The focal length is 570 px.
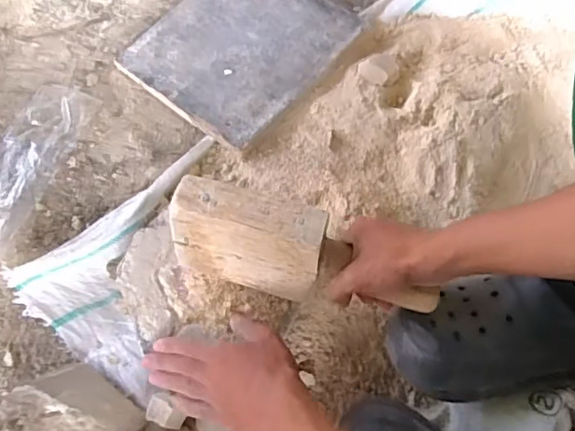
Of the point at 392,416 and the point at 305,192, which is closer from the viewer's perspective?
the point at 392,416

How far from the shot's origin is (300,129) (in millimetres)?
690

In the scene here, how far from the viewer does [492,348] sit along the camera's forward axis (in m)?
0.524

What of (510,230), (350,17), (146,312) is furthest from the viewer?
(350,17)

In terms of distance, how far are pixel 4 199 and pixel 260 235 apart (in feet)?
1.221

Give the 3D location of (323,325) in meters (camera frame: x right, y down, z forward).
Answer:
(0.039, 0.119, 0.621)

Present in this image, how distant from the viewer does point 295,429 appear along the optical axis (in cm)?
38.5

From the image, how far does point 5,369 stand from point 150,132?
331 millimetres

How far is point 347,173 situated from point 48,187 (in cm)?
36.9

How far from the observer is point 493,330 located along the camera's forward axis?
1.752ft

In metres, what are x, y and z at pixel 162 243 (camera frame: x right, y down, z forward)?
(-0.133, 0.030, 0.610)

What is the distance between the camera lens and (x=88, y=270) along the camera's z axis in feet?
2.161

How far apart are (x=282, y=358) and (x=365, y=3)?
1.716 ft

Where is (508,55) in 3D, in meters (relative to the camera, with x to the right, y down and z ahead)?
(0.267, -0.194, 0.700)

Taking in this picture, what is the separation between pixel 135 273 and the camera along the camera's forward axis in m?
0.603

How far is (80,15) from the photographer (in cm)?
80.0

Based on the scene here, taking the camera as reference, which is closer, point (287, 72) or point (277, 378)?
point (277, 378)

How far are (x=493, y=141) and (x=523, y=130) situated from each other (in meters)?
0.038

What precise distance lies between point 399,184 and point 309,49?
21.3 cm

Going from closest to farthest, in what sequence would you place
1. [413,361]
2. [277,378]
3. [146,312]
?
[277,378], [413,361], [146,312]

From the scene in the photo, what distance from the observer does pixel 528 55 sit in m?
0.696

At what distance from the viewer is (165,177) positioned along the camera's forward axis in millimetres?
687

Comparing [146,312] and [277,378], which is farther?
[146,312]
